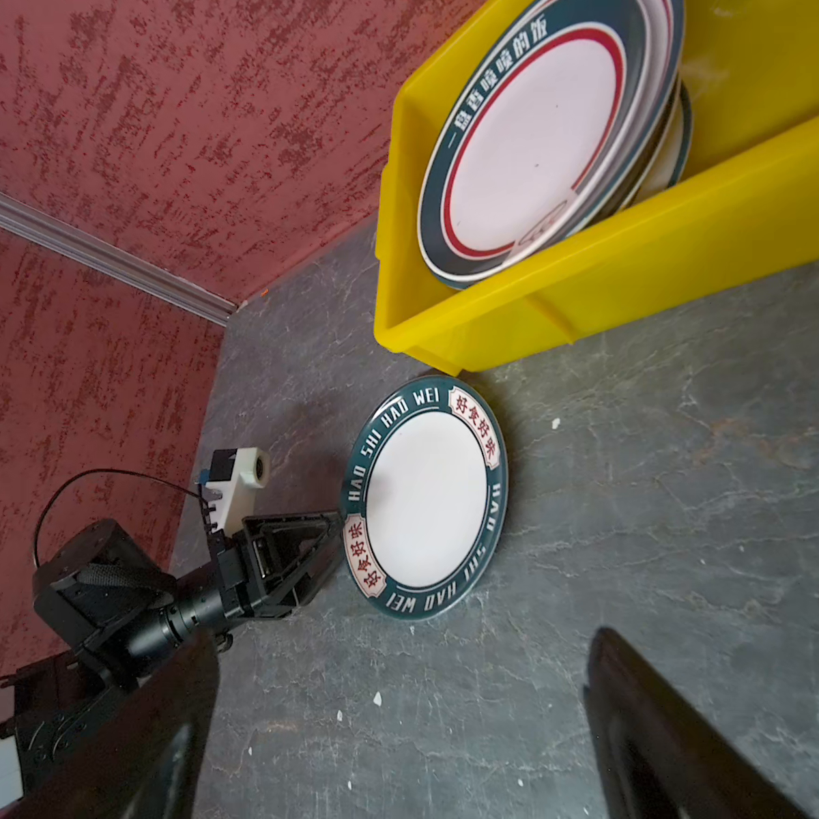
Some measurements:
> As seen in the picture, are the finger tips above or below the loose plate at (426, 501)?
below
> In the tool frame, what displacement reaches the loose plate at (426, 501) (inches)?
right by 1 in, down by 6 in and forward by 9 in
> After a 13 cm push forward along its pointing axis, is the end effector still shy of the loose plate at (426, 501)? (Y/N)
Y
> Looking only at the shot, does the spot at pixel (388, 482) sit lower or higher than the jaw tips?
higher
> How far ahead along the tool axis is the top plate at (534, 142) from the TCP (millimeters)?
284 mm
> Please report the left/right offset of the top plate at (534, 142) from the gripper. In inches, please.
right by 4 in
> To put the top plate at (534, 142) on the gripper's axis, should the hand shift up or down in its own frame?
up
